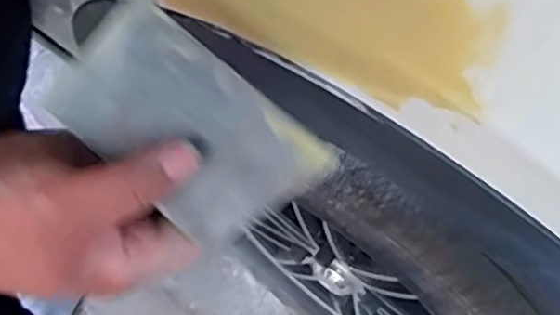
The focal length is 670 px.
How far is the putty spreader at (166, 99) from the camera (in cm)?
33.0
